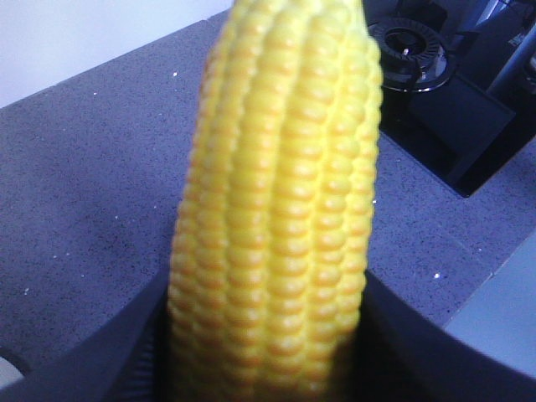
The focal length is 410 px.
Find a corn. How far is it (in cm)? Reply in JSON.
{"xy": [270, 240], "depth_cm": 8.2}
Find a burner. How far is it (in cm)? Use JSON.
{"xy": [417, 64], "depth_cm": 65.0}
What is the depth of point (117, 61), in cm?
66.1
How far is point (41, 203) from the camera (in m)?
0.516
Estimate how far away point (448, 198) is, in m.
0.556
